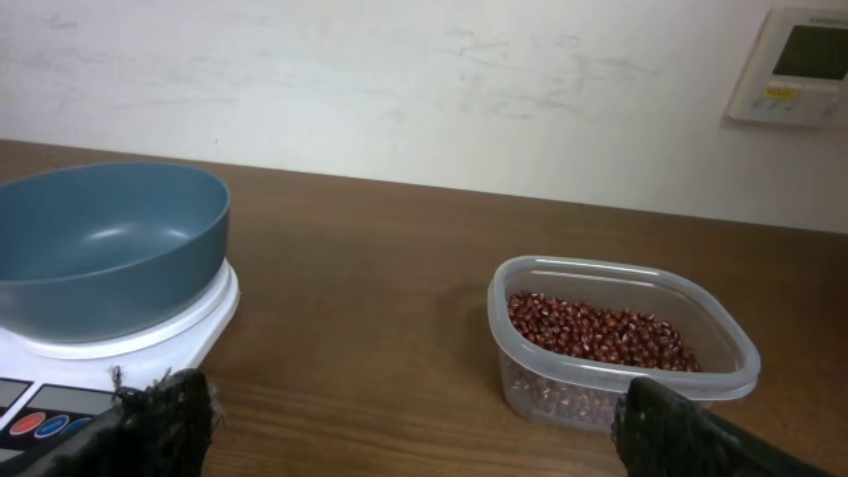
In 3D, how far are the fingertips from the bowl at (113, 227) (cm)?
=> 36.7
In 3D, how far are the fingertips from the scale at (57, 386) (cm)?
=> 28.1
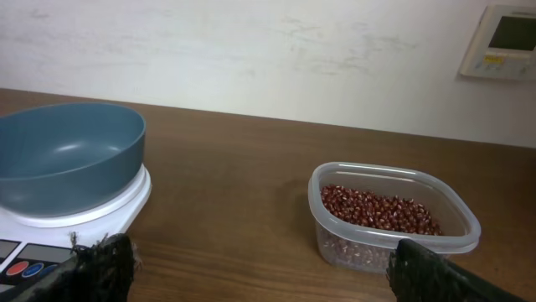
In 3D, how far are the fingertips from the scale at (36, 244) (cm)?
=> 28.1
In 3D, how far are the fingertips from the bowl at (71, 143) (cm)?
=> 36.7
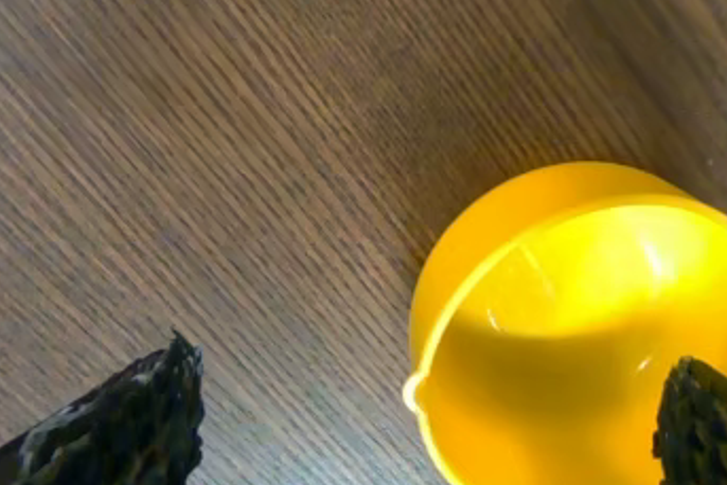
In 3D, how far are the fingertips from the yellow scoop at (594, 278) (cm)?
=> 5.7
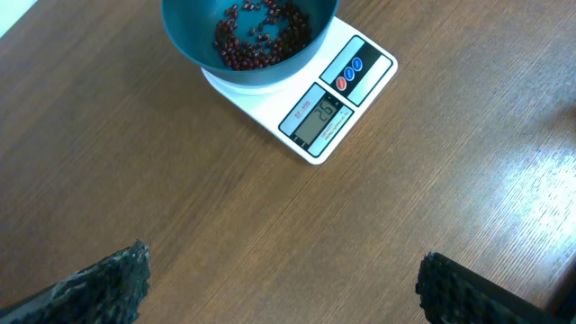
In 3D, how far are the fingertips from the display at (325, 109) (cm)?
=> 24.7
